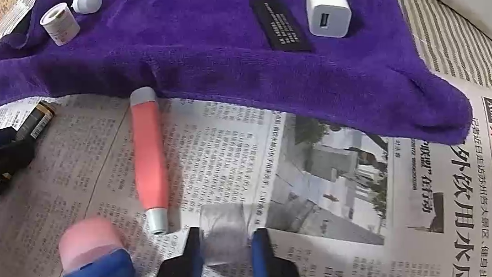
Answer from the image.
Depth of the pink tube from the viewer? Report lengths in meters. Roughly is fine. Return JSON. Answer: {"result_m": 0.14}
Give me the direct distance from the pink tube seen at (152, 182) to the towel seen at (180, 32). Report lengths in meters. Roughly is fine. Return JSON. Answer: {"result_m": 0.12}
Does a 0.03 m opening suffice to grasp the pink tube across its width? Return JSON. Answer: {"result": true}
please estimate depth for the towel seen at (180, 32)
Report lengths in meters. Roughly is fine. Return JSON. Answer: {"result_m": 0.19}
